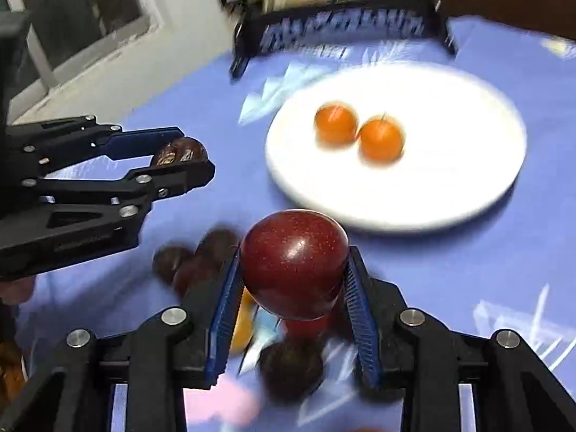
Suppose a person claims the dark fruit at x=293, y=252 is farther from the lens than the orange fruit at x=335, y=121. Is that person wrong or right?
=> wrong
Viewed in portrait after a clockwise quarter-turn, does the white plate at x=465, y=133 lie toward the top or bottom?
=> bottom
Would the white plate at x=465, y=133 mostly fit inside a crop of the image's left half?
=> no
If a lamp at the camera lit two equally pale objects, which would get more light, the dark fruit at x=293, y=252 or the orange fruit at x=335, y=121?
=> the dark fruit
